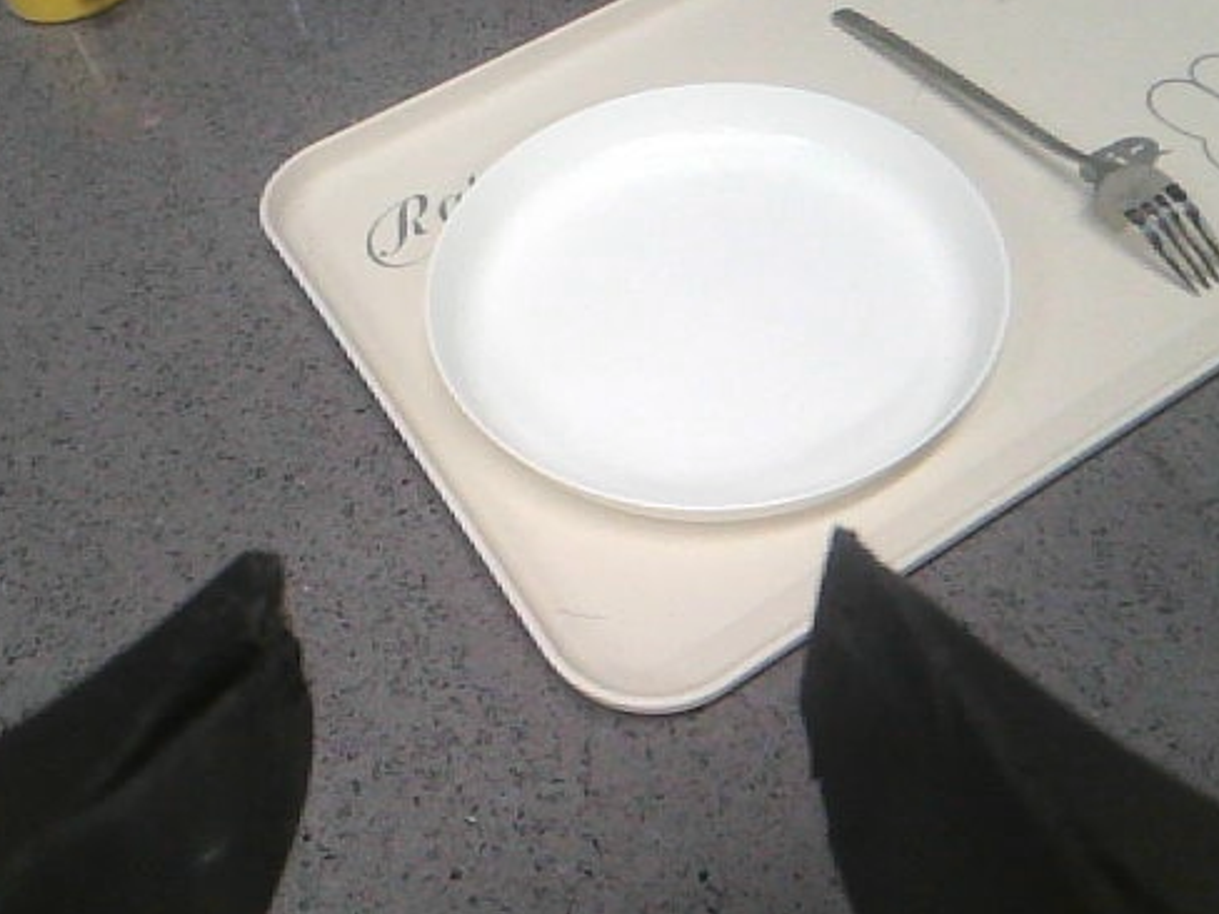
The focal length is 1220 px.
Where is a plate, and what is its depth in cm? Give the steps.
Location: (718, 298)
Endpoints: (428, 300), (1007, 300)
Size in pixels = 1007 − 428 = 579 px
Actual size ≈ 18.2 cm
Depth = focal length × actual size / size in pixels = 1220 × 18.2 / 579 = 38.3 cm
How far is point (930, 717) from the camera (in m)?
0.092
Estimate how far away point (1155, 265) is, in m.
0.396
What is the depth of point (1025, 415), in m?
0.366
